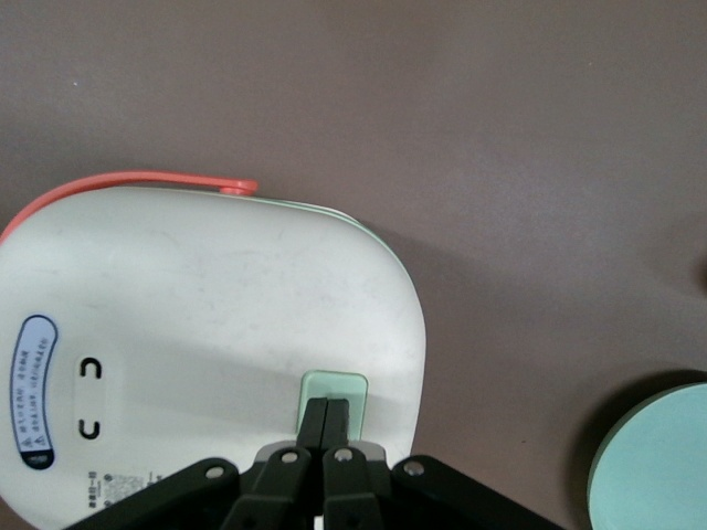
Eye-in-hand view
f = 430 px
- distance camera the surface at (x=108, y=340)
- 15.9cm
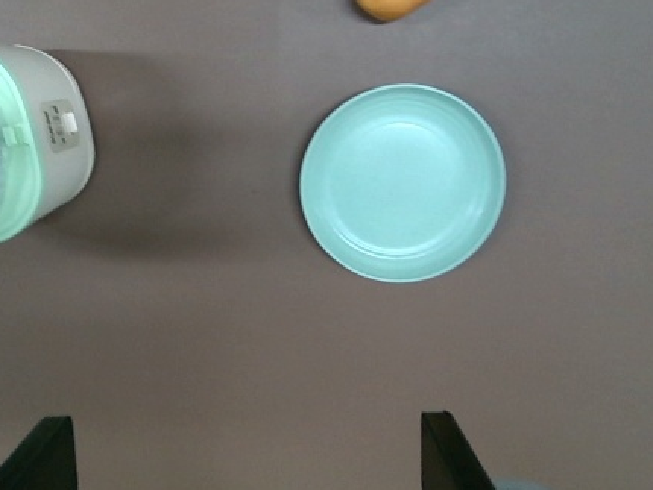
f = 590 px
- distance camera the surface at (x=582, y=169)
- 59.8cm
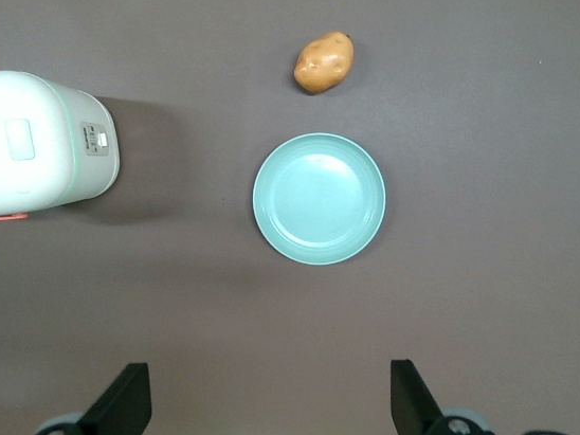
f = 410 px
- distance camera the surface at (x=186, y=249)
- 65.5cm
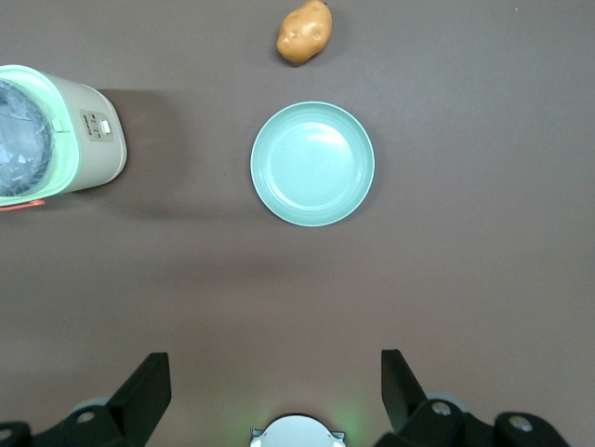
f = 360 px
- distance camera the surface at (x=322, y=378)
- 68.0cm
